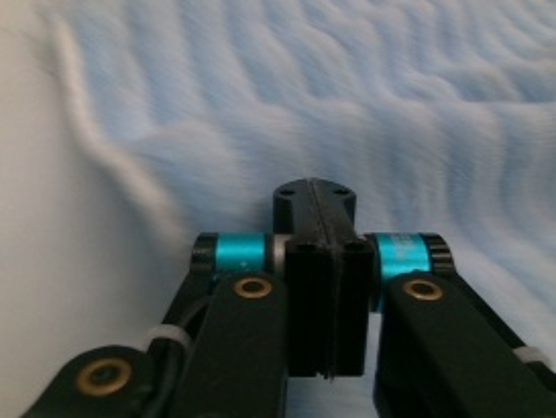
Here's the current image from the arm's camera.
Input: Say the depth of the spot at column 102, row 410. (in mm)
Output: The spot at column 102, row 410 sits about 52 millimeters away.
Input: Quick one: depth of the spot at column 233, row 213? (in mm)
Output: Depth: 113 millimeters.
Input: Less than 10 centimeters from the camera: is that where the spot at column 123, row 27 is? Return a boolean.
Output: false
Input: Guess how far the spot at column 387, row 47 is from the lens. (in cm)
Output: I'd estimate 18.8 centimeters.
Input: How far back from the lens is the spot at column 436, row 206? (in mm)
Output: Around 136 millimeters.
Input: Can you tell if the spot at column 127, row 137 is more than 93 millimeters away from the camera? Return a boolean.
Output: true
